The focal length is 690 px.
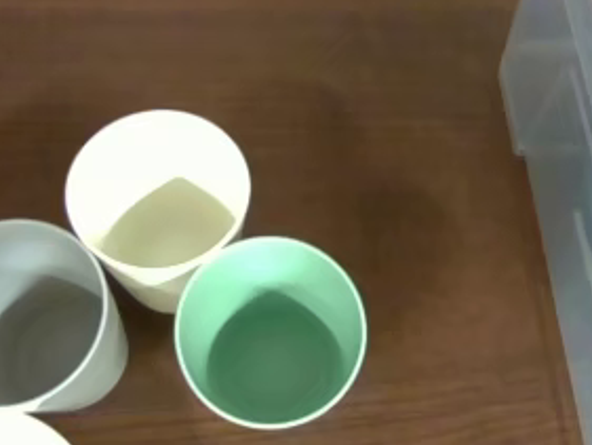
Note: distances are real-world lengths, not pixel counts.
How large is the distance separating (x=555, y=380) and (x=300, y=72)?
0.764ft

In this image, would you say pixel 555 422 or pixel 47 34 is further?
pixel 47 34

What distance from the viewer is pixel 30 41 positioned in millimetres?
432

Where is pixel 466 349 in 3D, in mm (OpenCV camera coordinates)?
(91, 67, 355)

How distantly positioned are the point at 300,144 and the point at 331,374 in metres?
0.138

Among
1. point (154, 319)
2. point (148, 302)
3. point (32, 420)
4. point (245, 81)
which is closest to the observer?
point (32, 420)

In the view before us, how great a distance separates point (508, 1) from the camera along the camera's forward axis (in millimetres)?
449

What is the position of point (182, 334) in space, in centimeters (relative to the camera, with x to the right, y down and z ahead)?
(-4.5, 4.5, 27.8)

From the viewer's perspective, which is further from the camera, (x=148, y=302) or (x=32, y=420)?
(x=148, y=302)

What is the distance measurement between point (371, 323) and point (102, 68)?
222mm

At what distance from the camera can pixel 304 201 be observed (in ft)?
1.278

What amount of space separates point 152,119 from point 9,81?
0.512 feet

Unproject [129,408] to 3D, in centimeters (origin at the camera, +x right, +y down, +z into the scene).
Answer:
(-8.2, 9.2, 34.3)

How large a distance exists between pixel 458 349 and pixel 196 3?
0.269 metres

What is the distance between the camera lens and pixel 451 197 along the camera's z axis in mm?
391

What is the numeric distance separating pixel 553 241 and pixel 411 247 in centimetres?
7.7

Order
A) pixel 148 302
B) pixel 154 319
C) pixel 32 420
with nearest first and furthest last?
pixel 32 420 → pixel 148 302 → pixel 154 319

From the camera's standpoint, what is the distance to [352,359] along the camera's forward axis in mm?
275

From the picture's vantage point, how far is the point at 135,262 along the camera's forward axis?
0.367 meters

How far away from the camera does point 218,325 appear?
33.3cm

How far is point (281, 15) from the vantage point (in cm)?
44.2

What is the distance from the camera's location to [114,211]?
1.114ft

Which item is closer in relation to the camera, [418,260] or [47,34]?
[418,260]
